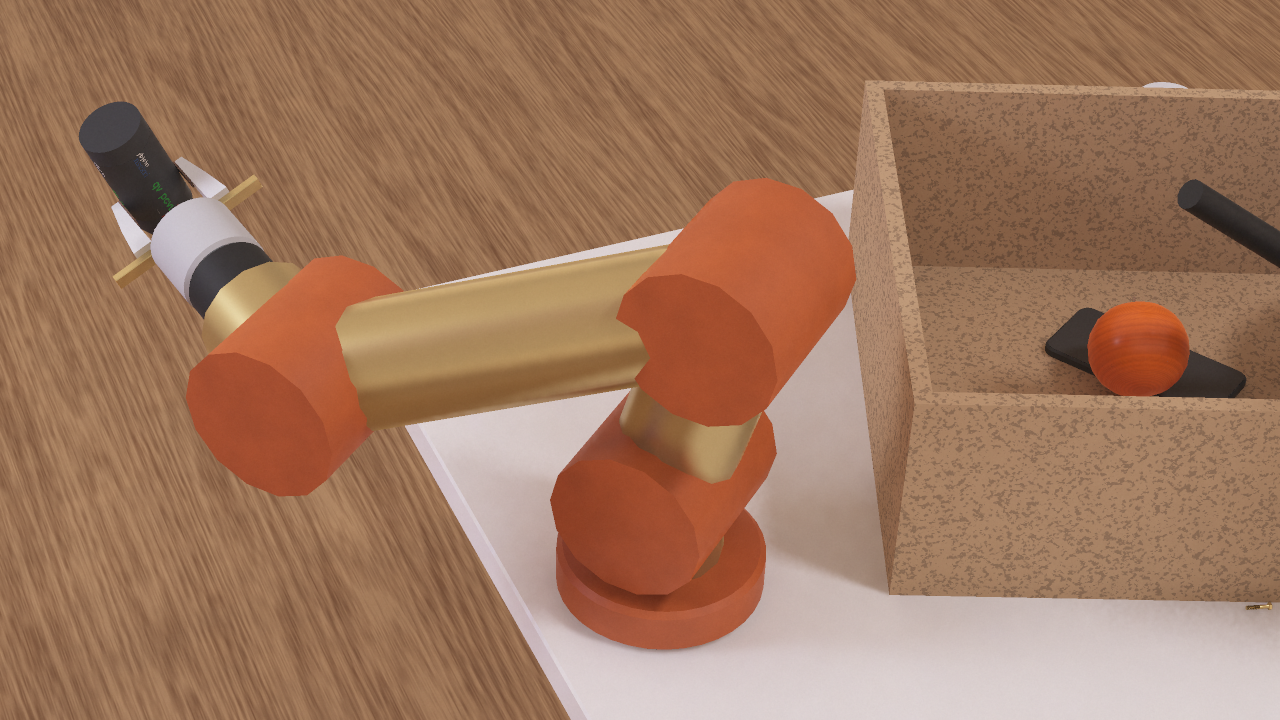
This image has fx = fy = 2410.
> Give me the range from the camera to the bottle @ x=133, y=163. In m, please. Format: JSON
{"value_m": 1.65}
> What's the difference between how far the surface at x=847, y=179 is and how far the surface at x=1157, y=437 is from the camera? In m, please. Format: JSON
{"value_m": 1.67}
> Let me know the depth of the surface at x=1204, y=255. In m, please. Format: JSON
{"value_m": 1.96}
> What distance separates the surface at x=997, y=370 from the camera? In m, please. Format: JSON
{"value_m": 1.86}
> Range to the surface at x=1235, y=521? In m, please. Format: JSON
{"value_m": 1.63}
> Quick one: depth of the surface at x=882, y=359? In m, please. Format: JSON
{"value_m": 1.73}
